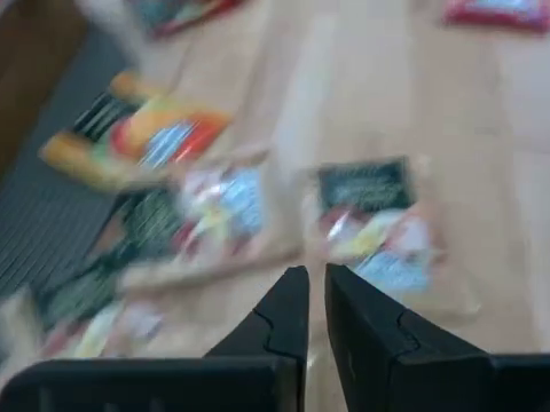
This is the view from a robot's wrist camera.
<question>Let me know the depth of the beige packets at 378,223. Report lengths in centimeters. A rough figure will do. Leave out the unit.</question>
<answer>16</answer>
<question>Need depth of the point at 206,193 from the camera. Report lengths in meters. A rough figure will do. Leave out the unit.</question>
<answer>0.18</answer>
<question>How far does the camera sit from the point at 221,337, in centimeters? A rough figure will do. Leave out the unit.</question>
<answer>15</answer>
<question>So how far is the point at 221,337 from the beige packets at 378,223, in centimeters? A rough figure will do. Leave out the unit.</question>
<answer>8</answer>
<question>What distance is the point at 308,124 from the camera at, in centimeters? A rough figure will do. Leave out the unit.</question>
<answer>20</answer>
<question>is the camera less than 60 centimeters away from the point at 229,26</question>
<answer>Yep</answer>
